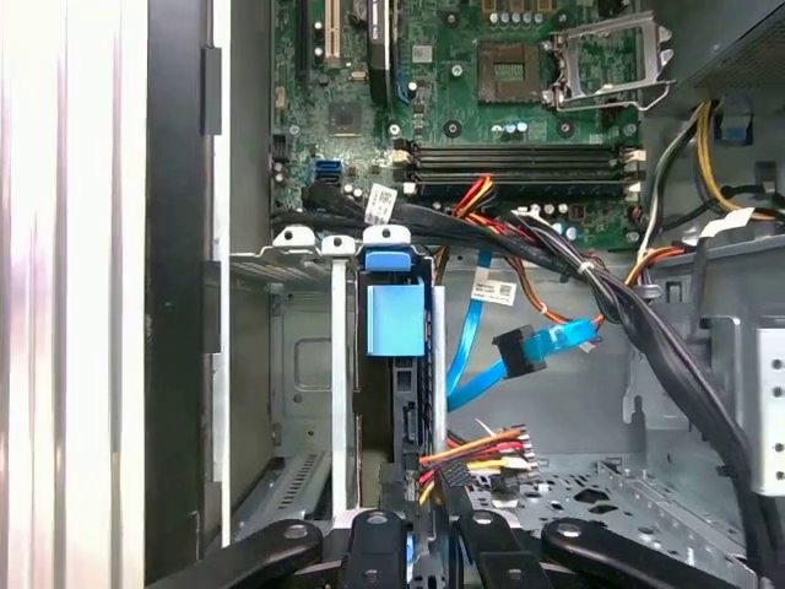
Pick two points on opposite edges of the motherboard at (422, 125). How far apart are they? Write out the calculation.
Actual size ~ 24.2 cm
Edges: (274, 125), (638, 125)
Size in pixels = 638 - 274 = 364 px
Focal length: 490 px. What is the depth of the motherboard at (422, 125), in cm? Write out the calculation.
Distance = focal length * actual size / size in pixels = 490 * 24.2 / 364 = 32.6 cm
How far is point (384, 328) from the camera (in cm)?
17.9
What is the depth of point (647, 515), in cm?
25.4
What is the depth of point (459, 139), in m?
0.323
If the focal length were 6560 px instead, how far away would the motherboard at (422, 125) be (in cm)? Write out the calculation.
Distance = focal length * actual size / size in pixels = 6560 * 24.2 / 364 = 436.1 cm
